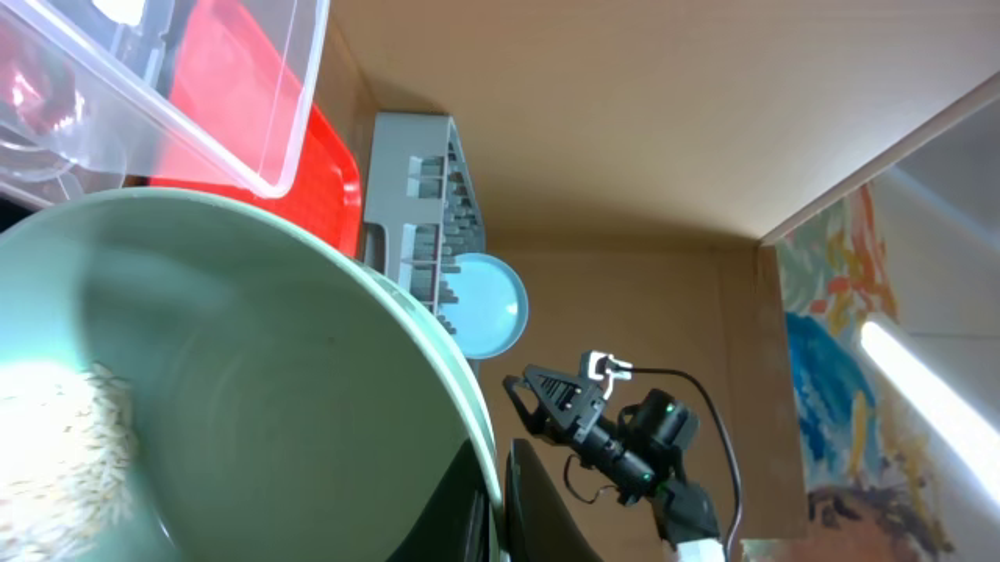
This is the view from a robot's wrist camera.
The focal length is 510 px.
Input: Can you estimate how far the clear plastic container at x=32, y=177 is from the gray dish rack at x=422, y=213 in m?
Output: It's about 0.440 metres.
